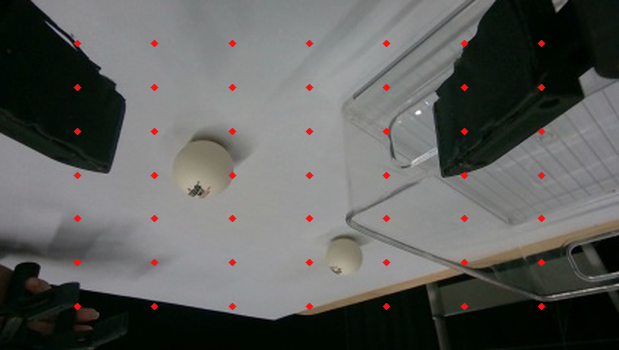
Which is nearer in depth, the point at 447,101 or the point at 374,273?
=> point at 447,101
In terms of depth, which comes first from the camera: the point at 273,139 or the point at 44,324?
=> point at 273,139
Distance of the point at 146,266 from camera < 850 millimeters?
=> Yes
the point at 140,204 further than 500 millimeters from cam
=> No
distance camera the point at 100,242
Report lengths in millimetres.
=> 367
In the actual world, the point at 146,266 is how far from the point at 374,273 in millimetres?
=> 317
